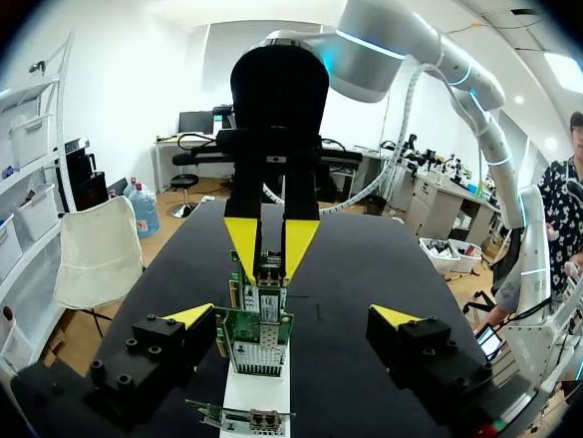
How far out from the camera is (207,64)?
2.291m

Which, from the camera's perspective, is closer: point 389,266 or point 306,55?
point 306,55

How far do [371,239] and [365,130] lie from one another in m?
2.579

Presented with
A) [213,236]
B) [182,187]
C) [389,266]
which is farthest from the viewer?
[182,187]

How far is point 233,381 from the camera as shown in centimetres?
19.9

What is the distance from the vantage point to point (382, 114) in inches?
98.47

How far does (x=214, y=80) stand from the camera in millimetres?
2421

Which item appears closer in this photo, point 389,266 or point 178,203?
point 389,266

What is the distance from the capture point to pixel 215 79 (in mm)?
2413

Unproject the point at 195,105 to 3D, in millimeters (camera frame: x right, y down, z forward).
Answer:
(-1430, -1736, 2596)

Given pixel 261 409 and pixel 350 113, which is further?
pixel 350 113

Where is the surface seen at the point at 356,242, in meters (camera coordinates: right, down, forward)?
(0.170, 0.061, 0.529)

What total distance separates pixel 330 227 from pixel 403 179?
2.084 meters

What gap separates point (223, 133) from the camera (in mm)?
153

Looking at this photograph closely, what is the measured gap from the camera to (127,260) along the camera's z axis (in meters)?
0.871

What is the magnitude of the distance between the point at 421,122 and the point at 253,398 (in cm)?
338.2

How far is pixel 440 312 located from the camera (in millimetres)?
323

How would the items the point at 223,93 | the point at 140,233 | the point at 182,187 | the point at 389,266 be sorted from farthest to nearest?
the point at 223,93 > the point at 182,187 > the point at 140,233 > the point at 389,266

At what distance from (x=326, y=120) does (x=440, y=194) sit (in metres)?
1.779

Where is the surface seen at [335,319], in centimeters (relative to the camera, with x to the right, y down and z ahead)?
(7.3, 16.6, 31.4)

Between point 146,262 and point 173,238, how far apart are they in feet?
4.197

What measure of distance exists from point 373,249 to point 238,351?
43.0cm

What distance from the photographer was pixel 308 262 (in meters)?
0.442
